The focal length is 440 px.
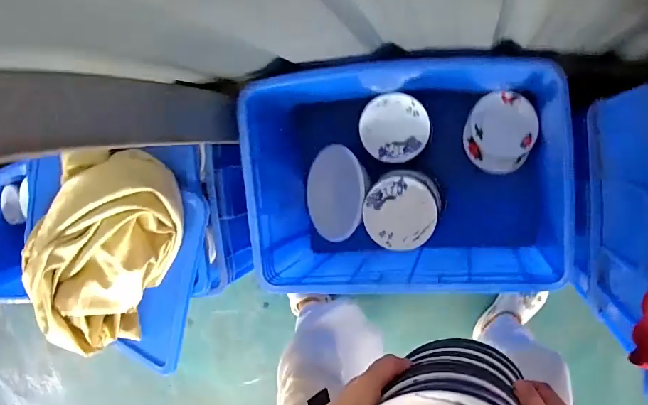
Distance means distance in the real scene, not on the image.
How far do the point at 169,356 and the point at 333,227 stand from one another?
0.48 metres

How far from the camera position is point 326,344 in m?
0.84

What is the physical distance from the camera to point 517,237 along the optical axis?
92.8cm

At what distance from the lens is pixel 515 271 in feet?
2.63

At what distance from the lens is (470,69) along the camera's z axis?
2.778 ft

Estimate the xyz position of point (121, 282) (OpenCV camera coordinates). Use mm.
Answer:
(-420, 141, 824)

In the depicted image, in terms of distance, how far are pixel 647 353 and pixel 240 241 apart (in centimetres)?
79.0

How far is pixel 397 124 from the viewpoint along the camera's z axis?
941 millimetres

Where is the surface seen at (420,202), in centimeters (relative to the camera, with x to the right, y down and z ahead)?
(19.4, -0.3, 87.3)

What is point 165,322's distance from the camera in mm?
902

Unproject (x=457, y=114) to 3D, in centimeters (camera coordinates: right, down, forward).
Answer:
(29.5, -21.0, 95.8)

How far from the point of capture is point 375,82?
0.91 m

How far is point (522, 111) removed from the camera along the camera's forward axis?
0.89 metres

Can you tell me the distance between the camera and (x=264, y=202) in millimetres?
900
